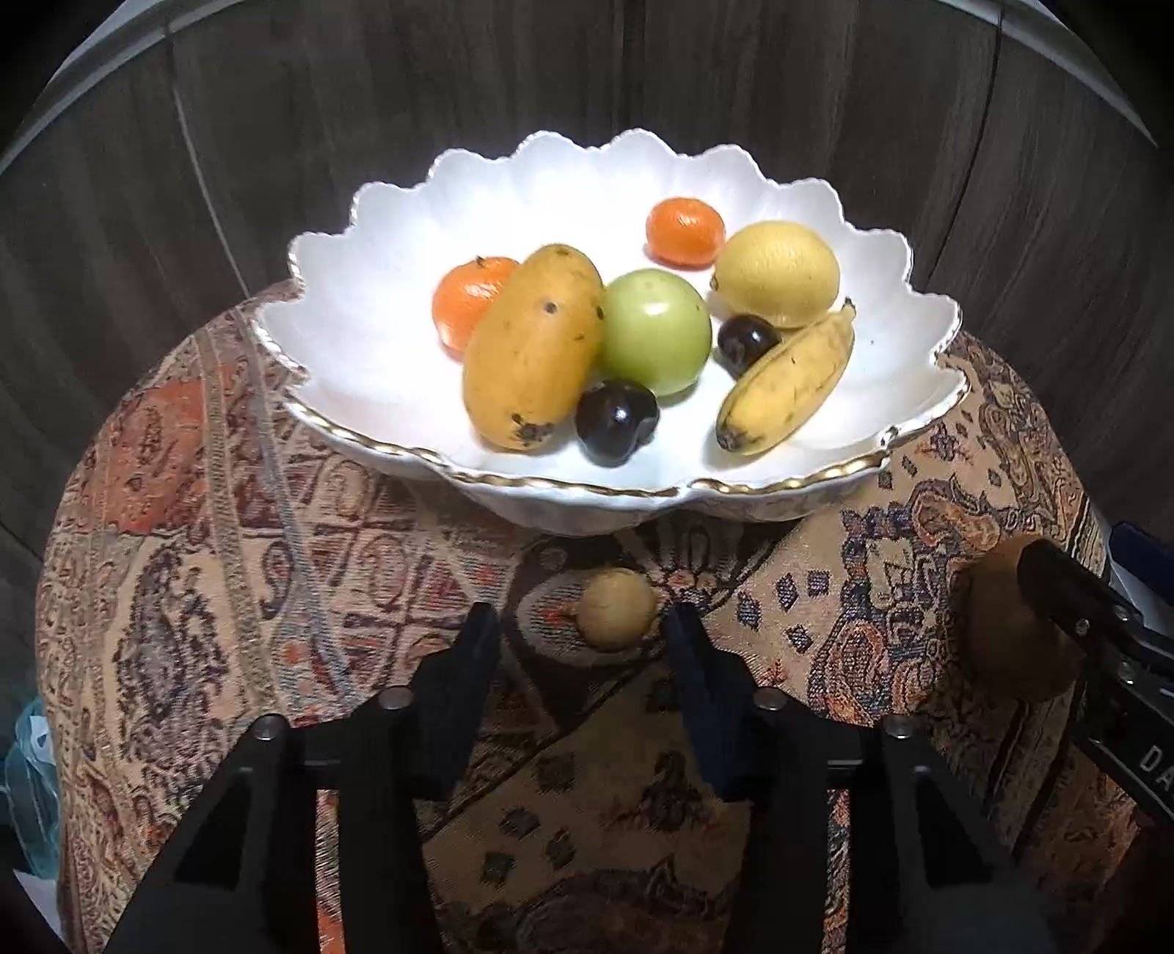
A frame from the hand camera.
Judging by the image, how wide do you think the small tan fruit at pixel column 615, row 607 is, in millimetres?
21 millimetres
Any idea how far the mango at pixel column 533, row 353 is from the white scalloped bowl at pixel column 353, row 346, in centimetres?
8.0 centimetres
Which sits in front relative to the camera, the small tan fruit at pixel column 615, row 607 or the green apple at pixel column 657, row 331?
the small tan fruit
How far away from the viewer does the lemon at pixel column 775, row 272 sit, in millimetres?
165 millimetres
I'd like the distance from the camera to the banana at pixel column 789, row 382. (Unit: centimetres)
13.4 centimetres
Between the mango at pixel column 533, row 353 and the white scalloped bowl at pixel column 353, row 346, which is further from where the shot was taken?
the white scalloped bowl
